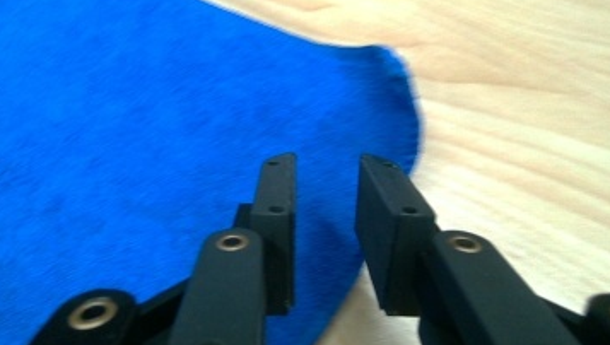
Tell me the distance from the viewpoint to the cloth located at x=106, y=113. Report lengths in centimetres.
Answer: ~16.7 cm
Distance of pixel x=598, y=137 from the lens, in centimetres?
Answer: ~15.0 cm
